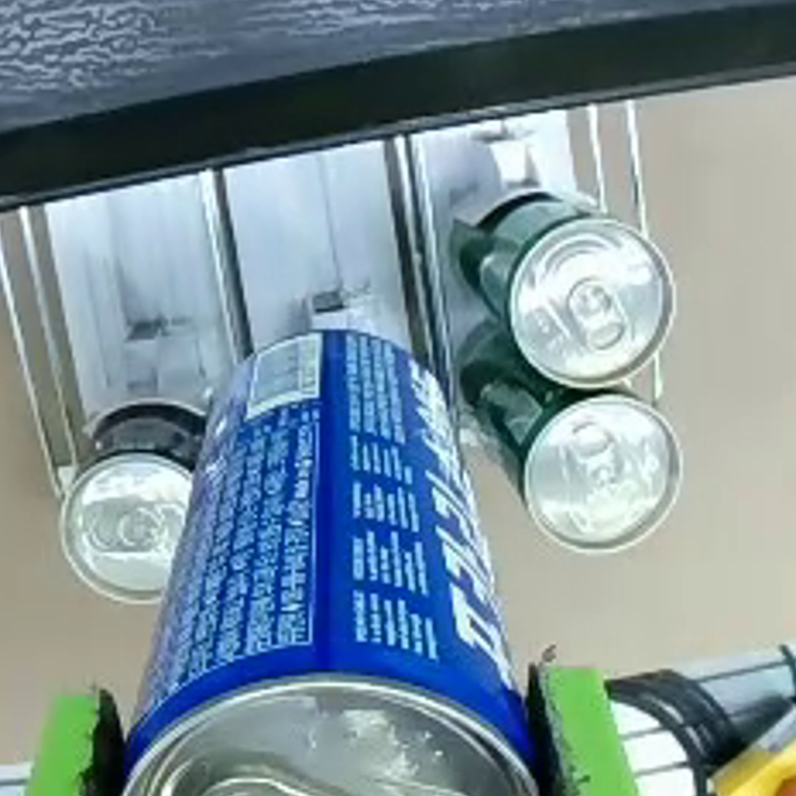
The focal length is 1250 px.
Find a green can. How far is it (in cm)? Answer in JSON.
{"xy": [595, 461], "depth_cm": 37.3}
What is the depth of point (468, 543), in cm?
16.9
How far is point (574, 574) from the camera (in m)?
0.539
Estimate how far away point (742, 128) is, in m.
0.484
